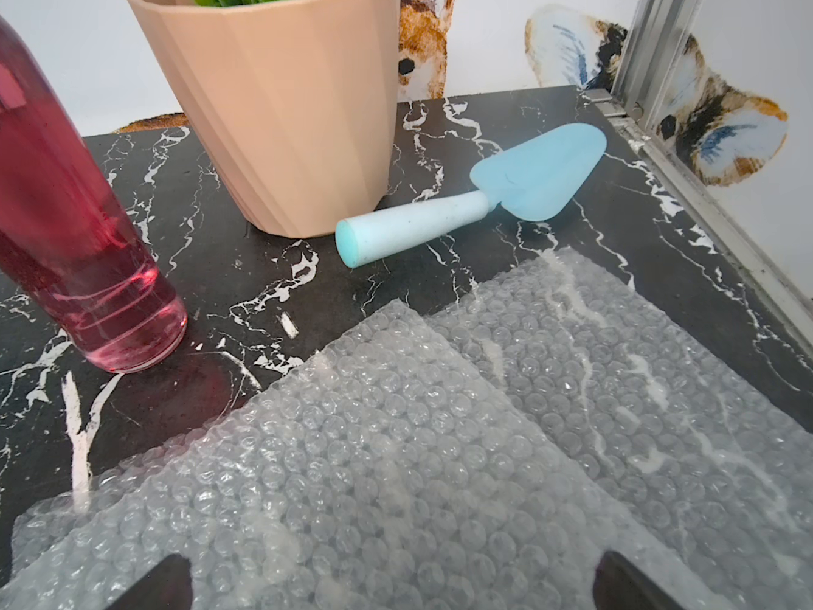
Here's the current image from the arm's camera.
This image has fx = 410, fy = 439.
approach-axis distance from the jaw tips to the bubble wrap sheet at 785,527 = 4.6 centimeters
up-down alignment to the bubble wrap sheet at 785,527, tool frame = 3.9 centimeters down
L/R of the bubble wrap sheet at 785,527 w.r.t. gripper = right
